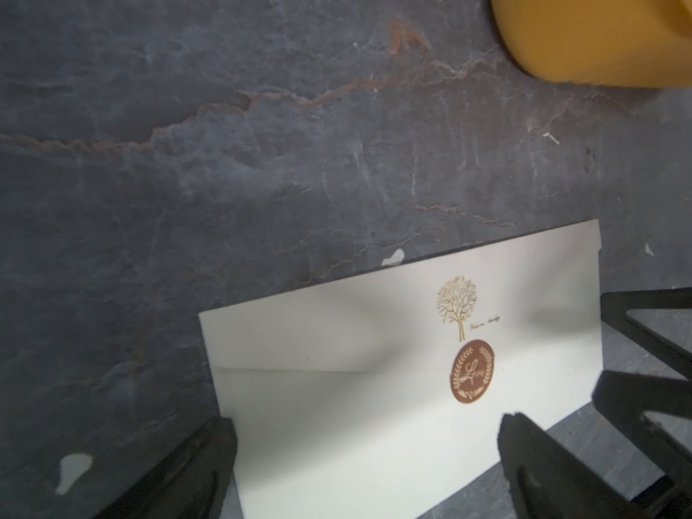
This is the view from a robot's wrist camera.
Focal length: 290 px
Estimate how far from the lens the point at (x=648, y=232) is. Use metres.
around 0.189 m
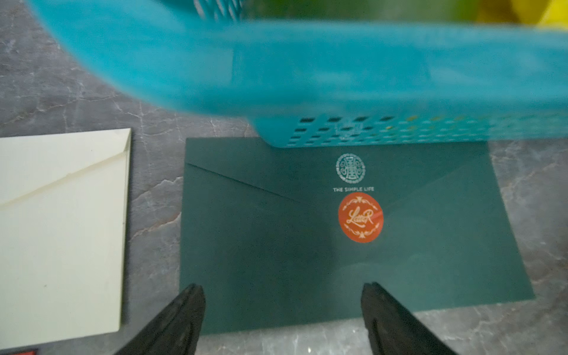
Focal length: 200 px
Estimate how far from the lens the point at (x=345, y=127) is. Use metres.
around 0.091 m
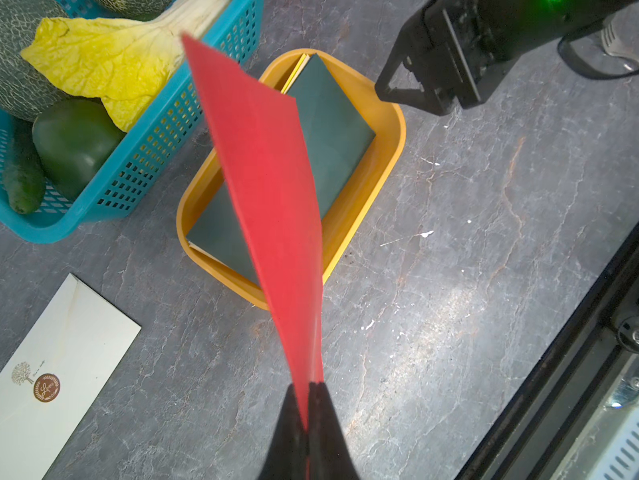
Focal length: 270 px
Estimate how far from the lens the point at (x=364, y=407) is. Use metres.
around 0.312 m
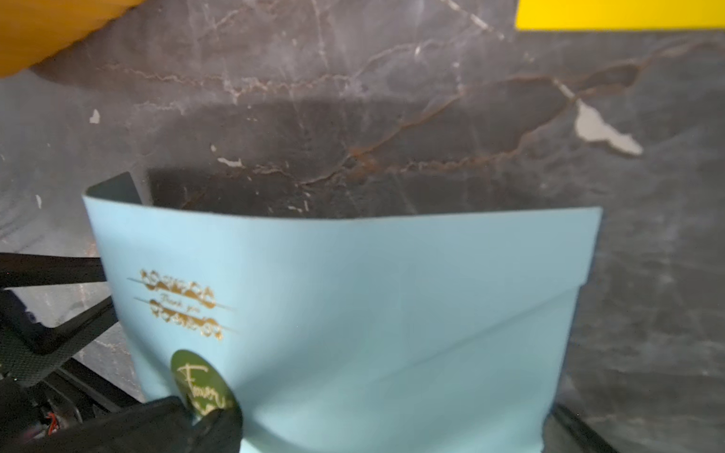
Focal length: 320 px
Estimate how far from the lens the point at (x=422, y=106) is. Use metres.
around 0.088 m
